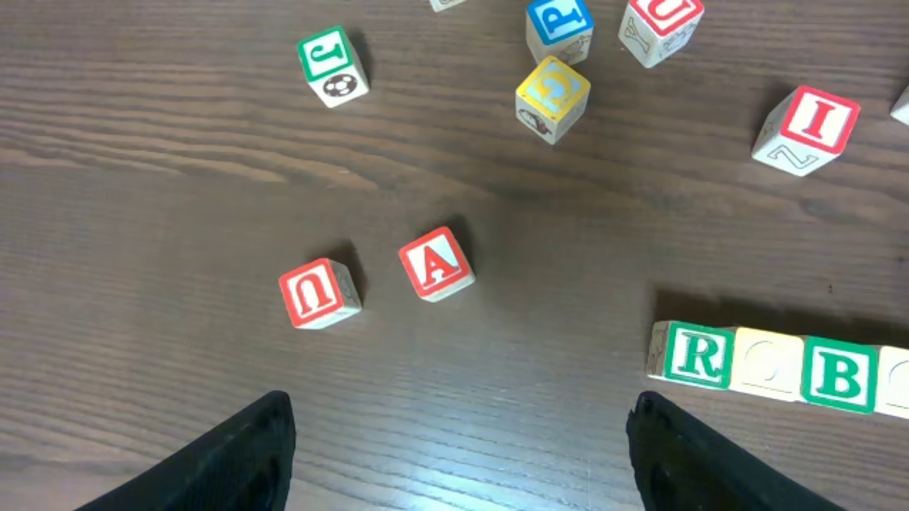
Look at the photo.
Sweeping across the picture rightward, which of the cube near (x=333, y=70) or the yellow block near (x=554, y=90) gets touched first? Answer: The cube
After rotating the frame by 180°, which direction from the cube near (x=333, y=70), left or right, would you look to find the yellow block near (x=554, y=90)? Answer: Left
